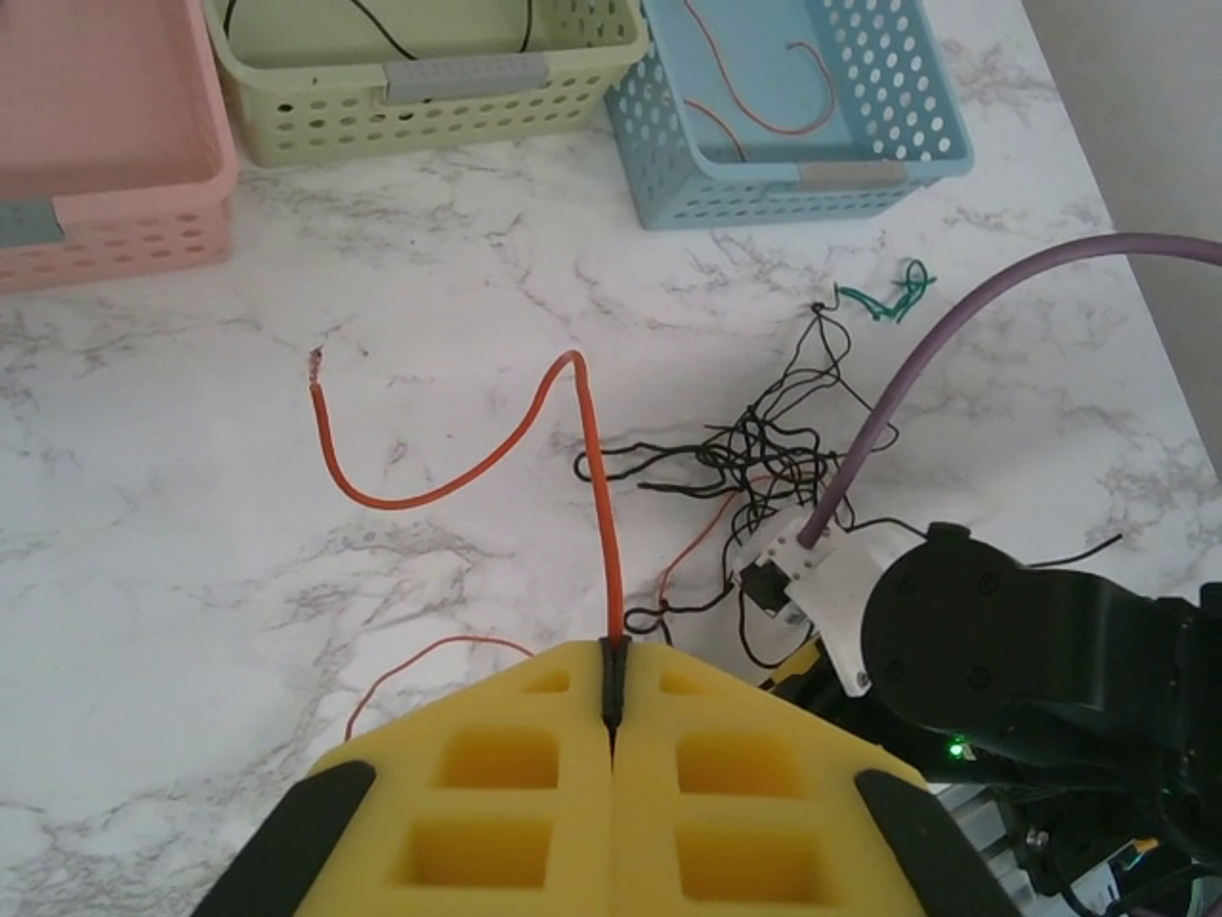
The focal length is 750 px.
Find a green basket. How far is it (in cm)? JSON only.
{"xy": [319, 90], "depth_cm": 32.2}
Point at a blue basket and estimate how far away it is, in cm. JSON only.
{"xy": [892, 138], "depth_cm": 50.9}
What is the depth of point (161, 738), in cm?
31.1
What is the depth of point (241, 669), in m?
0.328
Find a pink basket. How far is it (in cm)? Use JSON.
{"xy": [117, 144], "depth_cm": 35.5}
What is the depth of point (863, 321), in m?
0.509
